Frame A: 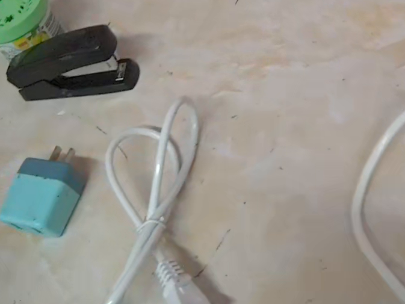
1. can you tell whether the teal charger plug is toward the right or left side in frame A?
left
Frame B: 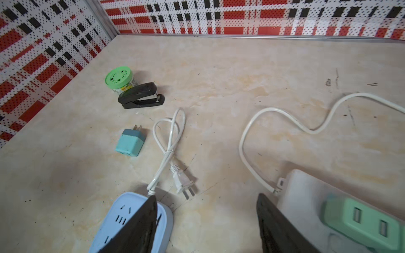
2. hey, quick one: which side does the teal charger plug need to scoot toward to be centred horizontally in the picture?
right
